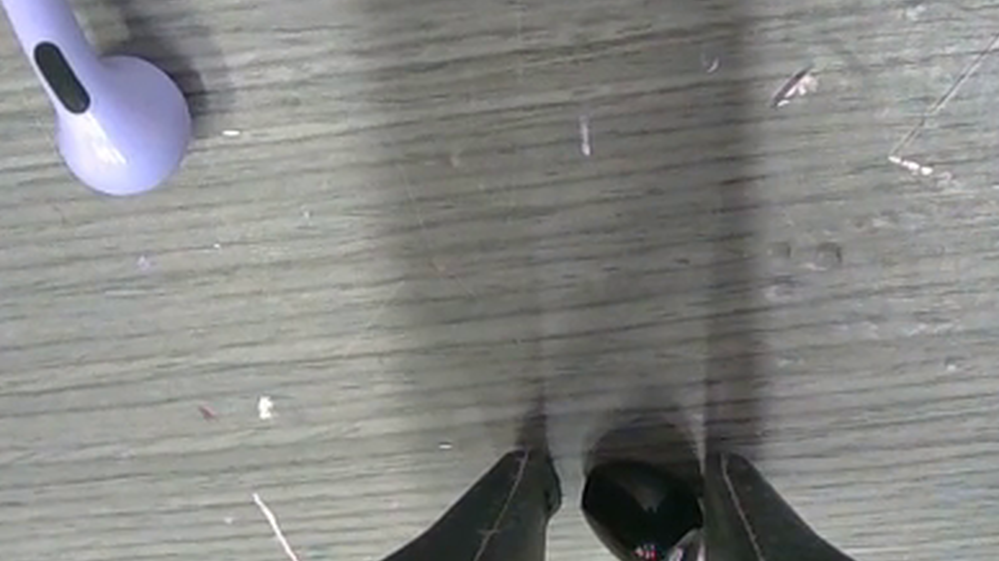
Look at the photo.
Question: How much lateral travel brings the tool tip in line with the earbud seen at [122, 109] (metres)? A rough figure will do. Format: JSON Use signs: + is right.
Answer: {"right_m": -0.05}

